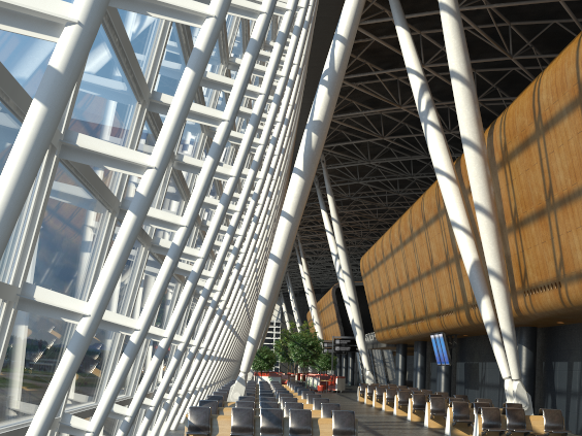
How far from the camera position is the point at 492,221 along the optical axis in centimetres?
2419

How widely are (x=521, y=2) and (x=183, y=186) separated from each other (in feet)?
88.3

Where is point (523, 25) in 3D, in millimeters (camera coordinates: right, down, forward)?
(10718, -8728, 45444)

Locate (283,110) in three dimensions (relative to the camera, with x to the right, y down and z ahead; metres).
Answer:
(-0.16, -1.96, 17.67)

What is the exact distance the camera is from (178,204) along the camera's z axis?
14010 millimetres

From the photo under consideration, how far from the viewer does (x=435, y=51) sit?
4790 centimetres

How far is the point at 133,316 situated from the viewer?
12436mm

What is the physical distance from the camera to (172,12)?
6.68 m

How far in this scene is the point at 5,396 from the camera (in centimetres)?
686

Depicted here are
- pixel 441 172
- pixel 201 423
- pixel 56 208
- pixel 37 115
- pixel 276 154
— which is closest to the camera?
pixel 37 115

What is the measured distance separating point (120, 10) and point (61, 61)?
4014 mm

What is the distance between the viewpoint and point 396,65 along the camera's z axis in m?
49.5

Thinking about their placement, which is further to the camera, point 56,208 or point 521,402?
point 521,402

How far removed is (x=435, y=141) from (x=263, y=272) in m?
13.0

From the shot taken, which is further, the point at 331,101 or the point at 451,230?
the point at 451,230

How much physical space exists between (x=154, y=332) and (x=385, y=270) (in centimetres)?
3403

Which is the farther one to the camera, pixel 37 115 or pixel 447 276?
pixel 447 276

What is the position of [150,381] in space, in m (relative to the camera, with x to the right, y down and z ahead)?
(-1.81, 2.09, 11.51)

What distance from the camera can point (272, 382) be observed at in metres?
40.5

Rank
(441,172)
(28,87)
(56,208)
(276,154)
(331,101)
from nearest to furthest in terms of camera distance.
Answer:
(28,87), (56,208), (276,154), (331,101), (441,172)

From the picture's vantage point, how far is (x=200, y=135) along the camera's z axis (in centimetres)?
1457

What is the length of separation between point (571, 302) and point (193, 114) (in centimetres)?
1382

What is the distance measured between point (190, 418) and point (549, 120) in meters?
9.83
